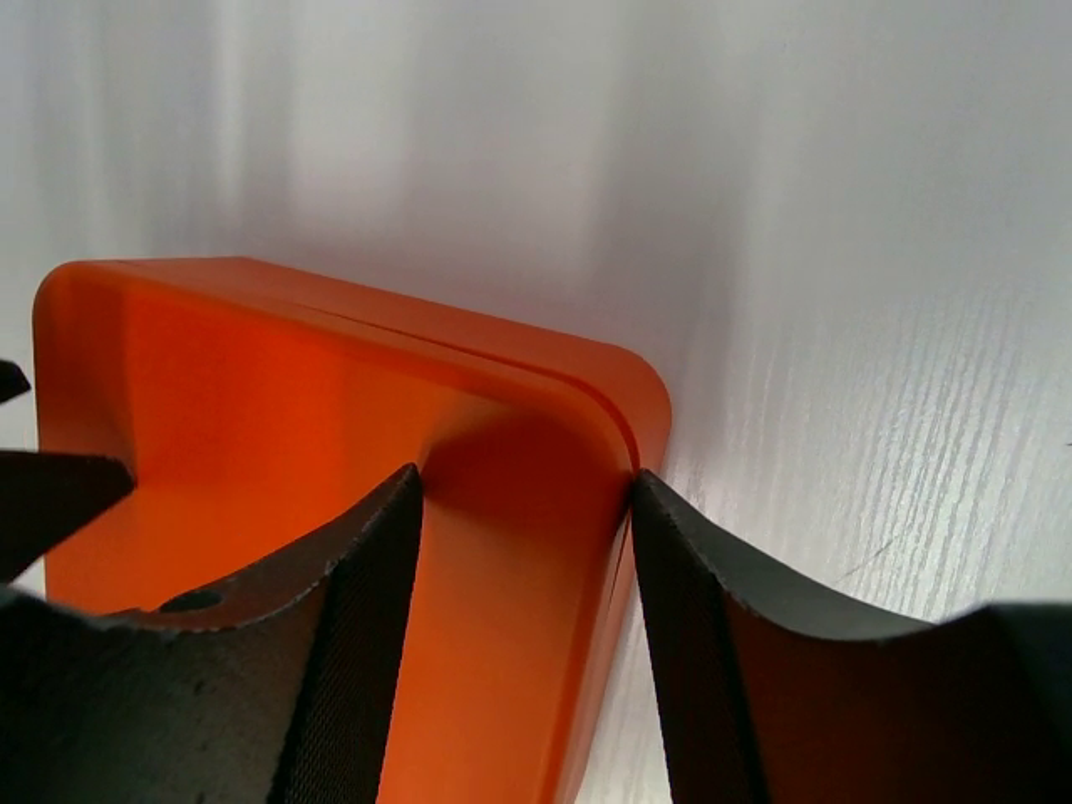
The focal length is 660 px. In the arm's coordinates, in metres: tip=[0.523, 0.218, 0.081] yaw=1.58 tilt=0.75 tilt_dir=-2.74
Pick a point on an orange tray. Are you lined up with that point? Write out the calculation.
Orange tray: pixel (258, 392)
Spot straight below the gripper: (526, 480)
Error right in the image ≈ -0.067 m
Error up in the image ≈ 0.018 m
Image right, in the arm's axes = (cos(yaw), sin(yaw)) = (cos(1.58), sin(1.58)) = (-0.009, 1.000)
Image up, in the arm's axes = (-sin(yaw), cos(yaw)) = (-1.000, -0.009)
Move = error right · image right + error up · image up = -0.067 · (-0.009, 1.000) + 0.018 · (-1.000, -0.009) = (-0.017, -0.067) m
New position = tip + move = (0.523, 0.218) + (-0.017, -0.067) = (0.506, 0.151) m
Distance to move = √((-0.017)² + (-0.067)²) = 0.069 m
Lined up (within 0.02 m)? 0.069 ≥ 0.02, so no
